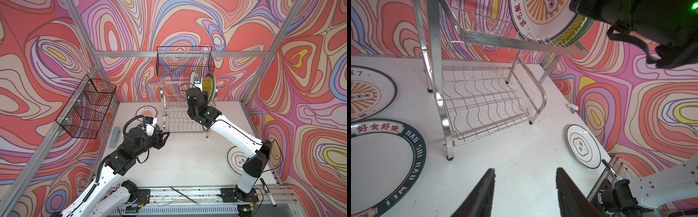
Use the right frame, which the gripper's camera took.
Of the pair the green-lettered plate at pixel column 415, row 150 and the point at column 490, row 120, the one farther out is the point at column 490, row 120.
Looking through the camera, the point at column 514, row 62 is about 53 cm away.
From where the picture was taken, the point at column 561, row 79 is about 87 cm away.
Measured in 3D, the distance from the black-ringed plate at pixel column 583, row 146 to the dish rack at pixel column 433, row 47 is 64 cm.
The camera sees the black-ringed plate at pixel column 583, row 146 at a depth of 59 cm.
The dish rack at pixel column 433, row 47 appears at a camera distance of 17 cm.
